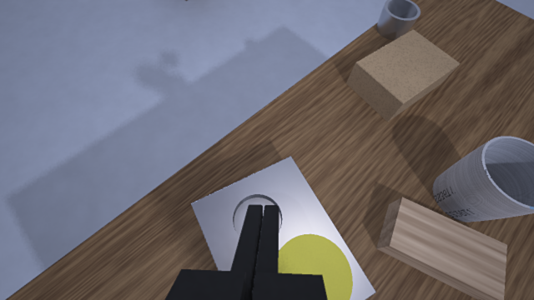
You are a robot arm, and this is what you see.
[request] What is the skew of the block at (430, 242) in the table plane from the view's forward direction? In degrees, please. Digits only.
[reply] 68
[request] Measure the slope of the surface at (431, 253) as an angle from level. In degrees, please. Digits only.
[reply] 0
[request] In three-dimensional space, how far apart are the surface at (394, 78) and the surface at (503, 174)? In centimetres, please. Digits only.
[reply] 13
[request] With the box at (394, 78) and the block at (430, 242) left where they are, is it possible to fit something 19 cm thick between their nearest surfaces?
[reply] Nope
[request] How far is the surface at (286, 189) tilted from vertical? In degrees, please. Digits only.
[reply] 90
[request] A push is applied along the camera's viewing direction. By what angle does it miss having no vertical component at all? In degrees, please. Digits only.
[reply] 63
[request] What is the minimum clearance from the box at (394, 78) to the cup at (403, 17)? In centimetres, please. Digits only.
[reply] 2
